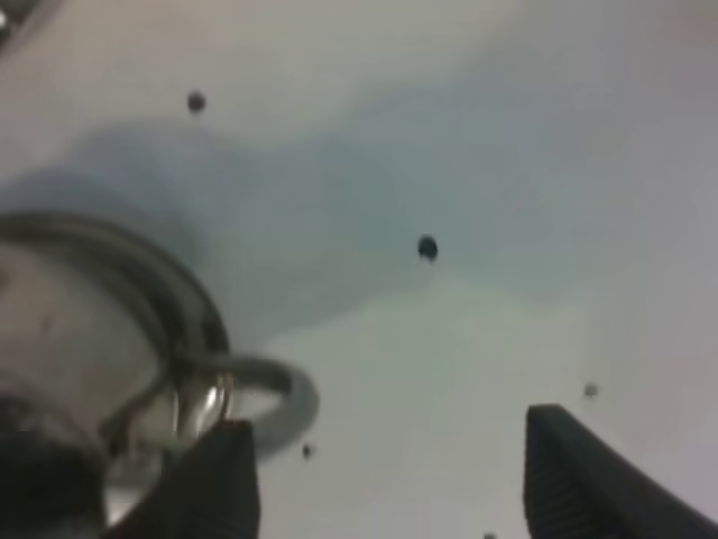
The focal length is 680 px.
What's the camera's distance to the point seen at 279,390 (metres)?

0.20m.

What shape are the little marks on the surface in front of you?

Small, roughly round dots.

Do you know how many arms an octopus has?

Eight.

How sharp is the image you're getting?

It's rather blurry.

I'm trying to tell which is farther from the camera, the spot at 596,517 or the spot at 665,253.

The spot at 665,253.

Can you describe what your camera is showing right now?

I see a pale surface with scattered dark spots, a shiny metallic object with a curved loop sticking out on the left, and two dark gripper fingers at the bottom edge.

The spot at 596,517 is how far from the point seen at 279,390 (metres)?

0.13m.

